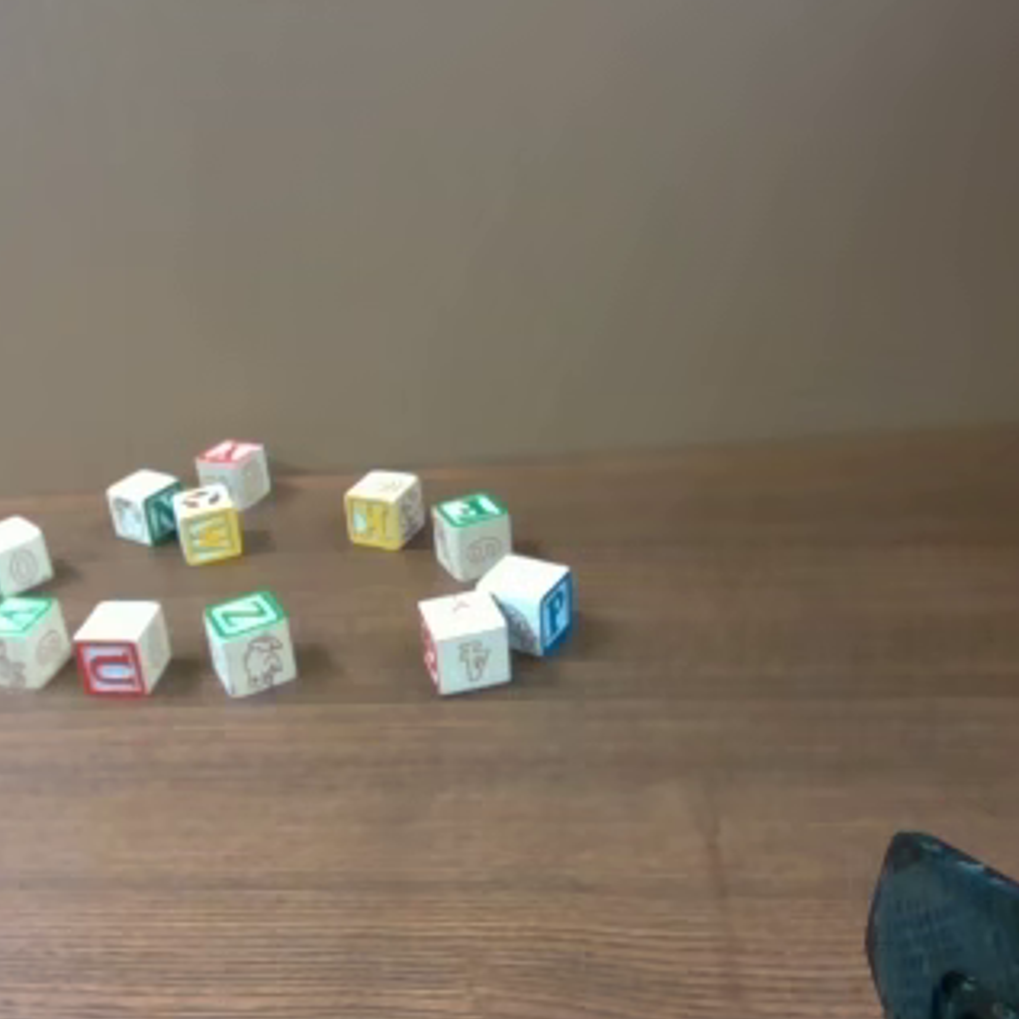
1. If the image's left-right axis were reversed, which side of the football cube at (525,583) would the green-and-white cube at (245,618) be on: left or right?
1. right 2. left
1
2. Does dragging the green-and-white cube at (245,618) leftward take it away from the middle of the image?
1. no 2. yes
2
